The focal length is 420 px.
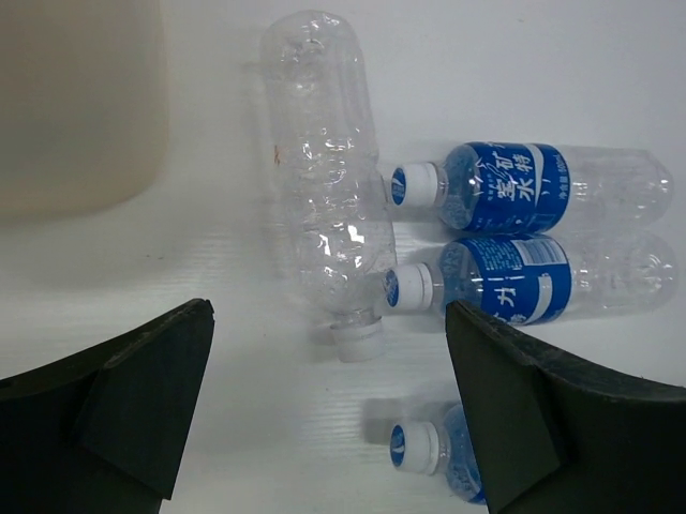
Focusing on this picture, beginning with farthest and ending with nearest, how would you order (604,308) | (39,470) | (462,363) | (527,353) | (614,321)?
(614,321), (604,308), (462,363), (527,353), (39,470)

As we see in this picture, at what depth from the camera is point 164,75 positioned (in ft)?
0.89

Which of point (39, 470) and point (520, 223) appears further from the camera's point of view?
point (520, 223)

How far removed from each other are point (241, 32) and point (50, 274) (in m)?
0.20

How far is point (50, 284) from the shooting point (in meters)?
0.24

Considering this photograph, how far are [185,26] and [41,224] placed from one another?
15.8cm

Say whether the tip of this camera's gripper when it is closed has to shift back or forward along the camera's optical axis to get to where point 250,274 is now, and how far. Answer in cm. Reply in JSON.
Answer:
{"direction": "forward", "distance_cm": 12.4}

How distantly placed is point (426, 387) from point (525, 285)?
101 mm

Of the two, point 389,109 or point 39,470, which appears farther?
point 389,109

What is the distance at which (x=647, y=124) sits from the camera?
1.272 feet

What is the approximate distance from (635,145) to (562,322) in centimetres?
18.6

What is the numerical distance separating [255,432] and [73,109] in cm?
22.9

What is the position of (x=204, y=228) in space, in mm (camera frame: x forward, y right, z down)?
(269, -91, -22)

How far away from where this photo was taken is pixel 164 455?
4.43 inches

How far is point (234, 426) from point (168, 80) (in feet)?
0.74

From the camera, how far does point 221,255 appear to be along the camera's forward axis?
0.27 m

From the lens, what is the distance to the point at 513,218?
10.87 inches

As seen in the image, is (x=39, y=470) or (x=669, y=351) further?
(x=669, y=351)

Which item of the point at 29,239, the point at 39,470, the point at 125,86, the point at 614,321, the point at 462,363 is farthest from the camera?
the point at 614,321

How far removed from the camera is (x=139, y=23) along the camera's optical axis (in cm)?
27.0

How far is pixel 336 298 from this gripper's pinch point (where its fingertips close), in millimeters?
108

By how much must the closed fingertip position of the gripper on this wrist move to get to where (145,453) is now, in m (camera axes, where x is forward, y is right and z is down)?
(-0.048, -0.043, 0.031)

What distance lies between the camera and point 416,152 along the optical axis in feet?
1.04

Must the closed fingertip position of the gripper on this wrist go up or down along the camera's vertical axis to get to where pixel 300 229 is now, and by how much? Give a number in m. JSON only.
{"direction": "up", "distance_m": 0.037}

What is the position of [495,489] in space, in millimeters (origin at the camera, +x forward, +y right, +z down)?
(104, 38, 57)

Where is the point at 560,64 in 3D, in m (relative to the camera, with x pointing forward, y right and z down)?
(0.367, 0.189, -0.175)

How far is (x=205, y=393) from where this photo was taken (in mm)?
258
